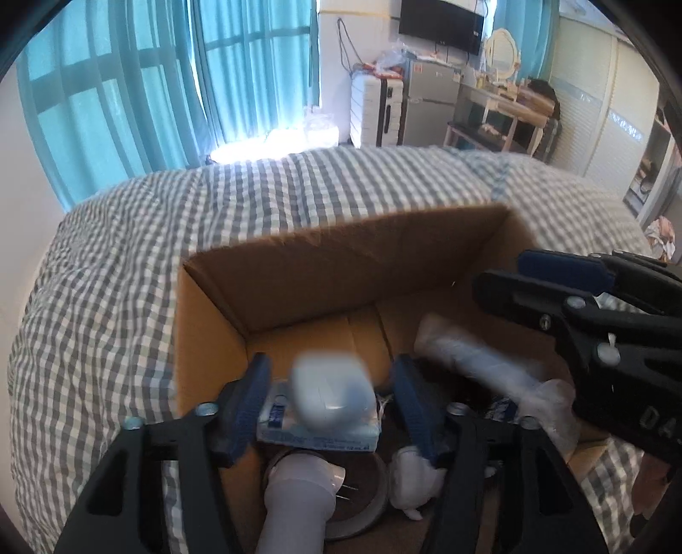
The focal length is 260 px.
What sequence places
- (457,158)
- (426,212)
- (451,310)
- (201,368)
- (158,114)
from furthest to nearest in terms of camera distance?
(158,114) → (457,158) → (451,310) → (426,212) → (201,368)

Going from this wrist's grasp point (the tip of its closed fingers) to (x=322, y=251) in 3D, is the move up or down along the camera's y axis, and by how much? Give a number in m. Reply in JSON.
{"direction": "up", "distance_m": 0.058}

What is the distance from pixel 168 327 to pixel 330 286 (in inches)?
6.28

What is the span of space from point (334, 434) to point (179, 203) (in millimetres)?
350

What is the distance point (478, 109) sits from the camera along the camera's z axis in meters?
1.41

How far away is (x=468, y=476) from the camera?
0.153 feet

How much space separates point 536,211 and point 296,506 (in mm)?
391

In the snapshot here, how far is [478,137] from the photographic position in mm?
1174

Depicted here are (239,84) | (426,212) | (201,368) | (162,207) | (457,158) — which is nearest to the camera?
(201,368)

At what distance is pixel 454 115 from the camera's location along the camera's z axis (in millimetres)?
1457

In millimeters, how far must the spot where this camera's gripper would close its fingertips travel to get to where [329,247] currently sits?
61

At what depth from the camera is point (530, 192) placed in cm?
26.7

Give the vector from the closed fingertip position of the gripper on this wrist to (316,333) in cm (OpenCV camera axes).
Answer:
(-1.1, -0.1, 8.3)

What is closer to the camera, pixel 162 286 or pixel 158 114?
pixel 162 286

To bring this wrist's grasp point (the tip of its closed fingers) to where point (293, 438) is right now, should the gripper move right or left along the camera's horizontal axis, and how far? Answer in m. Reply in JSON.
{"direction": "left", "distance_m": 0.021}

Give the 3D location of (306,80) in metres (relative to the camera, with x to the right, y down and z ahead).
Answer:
(-0.188, -1.651, 1.549)

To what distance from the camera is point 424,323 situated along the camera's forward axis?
0.710ft

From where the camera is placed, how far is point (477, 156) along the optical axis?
0.36 meters

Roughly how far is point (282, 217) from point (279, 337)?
0.458 feet

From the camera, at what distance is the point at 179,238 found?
0.27 m

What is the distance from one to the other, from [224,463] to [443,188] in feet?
1.17

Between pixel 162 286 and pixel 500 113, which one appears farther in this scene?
pixel 500 113

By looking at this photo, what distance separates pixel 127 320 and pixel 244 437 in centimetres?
23.1

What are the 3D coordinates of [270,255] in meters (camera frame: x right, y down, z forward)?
(-0.032, -0.019, 0.137)

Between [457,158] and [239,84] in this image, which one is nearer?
[457,158]

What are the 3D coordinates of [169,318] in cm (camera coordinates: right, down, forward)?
(-15.4, 2.6, 21.7)

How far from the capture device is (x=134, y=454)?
0.05 metres
